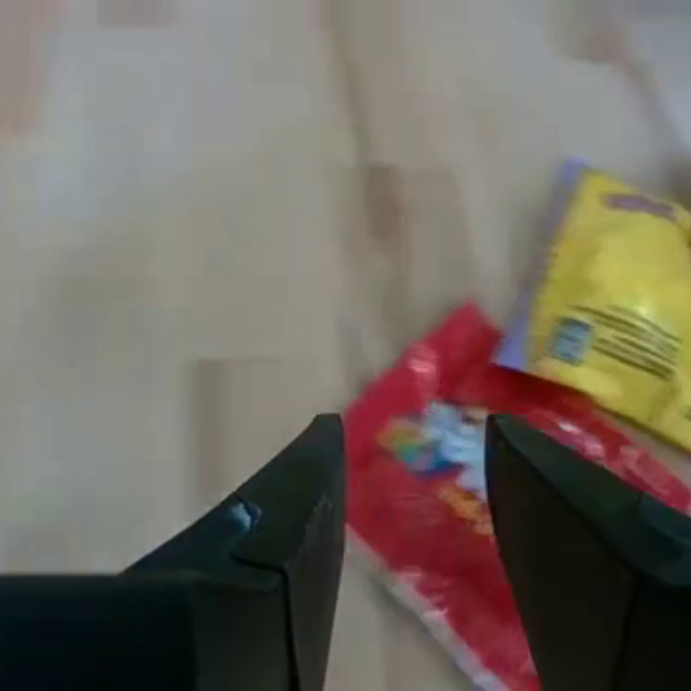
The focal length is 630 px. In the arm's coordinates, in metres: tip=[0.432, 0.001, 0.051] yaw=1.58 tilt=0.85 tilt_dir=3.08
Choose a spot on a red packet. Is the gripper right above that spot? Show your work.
Red packet: at (461, 482)
Spot straight below the gripper: (395, 514)
Offset right in the image ≈ 0.017 m
Offset up in the image ≈ 0.008 m
Image right, in the arm's axes = (cos(yaw), sin(yaw)) = (cos(1.58), sin(1.58)) = (-0.009, 1.000)
Image up, in the arm's axes = (-sin(yaw), cos(yaw)) = (-1.000, -0.009)
Move = offset right · image right + offset up · image up = 0.017 · (-0.009, 1.000) + 0.008 · (-1.000, -0.009) = (-0.008, 0.017) m
New position = tip + move = (0.432, 0.001) + (-0.008, 0.017) = (0.424, 0.018) m
Distance to move = √((-0.008)² + 0.017²) = 0.019 m
Lined up (within 0.02 m)? 0.019 < 0.02, so yes
